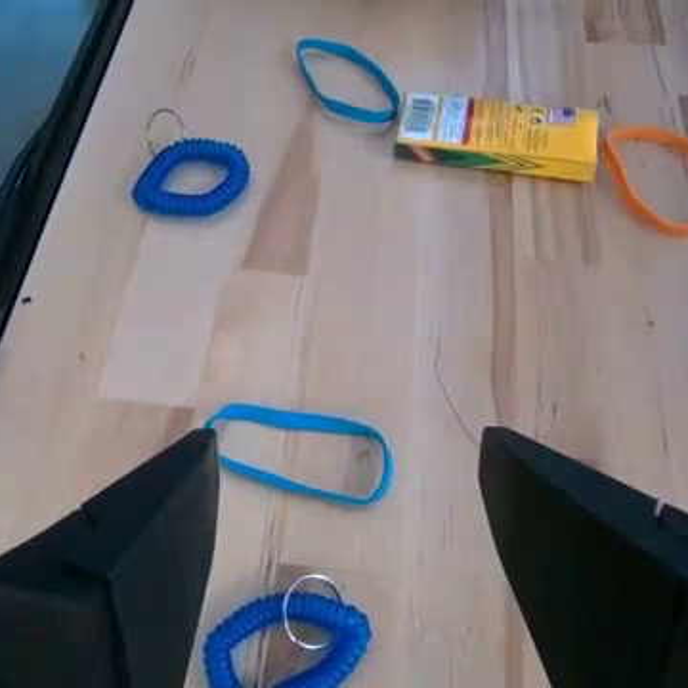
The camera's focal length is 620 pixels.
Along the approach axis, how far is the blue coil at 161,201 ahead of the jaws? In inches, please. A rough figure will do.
About 8 in along the axis.
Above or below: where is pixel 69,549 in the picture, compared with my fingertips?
Pixel 69,549 appears below the fingertips in the picture.
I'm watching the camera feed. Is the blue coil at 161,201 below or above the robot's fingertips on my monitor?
In the photo, the blue coil at 161,201 is above the robot's fingertips.
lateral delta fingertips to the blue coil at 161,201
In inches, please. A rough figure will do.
Around 3 in left.
